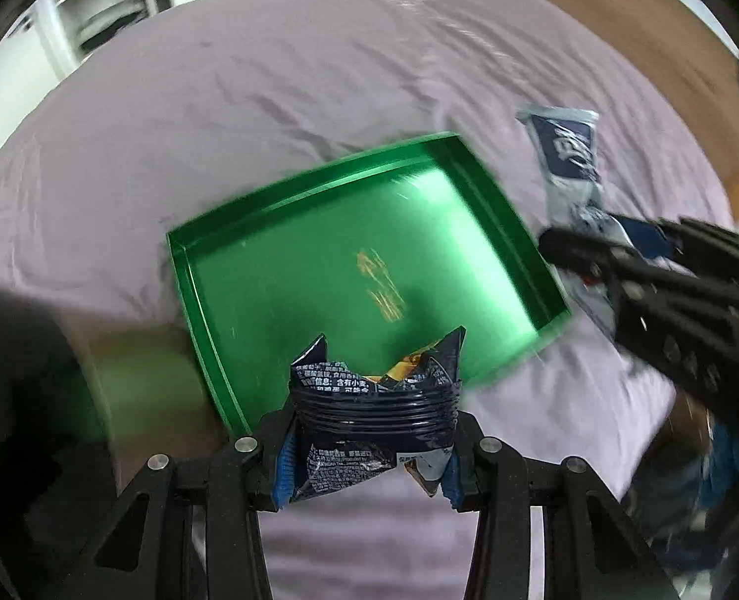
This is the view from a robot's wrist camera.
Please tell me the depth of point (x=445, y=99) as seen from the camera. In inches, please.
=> Roughly 12.7 inches from the viewpoint.
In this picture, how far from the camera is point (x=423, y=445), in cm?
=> 7.6 centimetres, roughly.
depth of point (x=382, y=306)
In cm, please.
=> Looks like 25.8 centimetres.
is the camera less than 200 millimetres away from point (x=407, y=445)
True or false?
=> true
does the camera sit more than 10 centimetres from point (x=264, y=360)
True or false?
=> true
